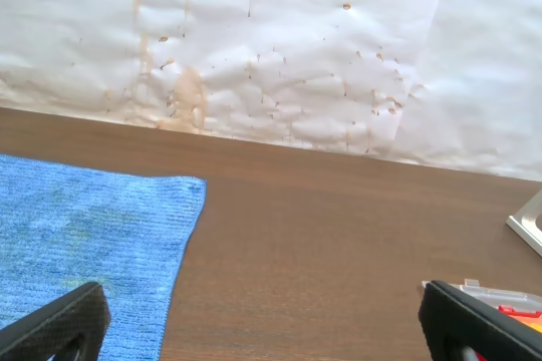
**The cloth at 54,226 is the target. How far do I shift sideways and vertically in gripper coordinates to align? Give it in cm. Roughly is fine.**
You'd move 23 cm to the left and 13 cm down.

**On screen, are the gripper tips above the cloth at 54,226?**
No.

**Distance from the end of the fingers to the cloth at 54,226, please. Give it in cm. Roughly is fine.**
34 cm, roughly.

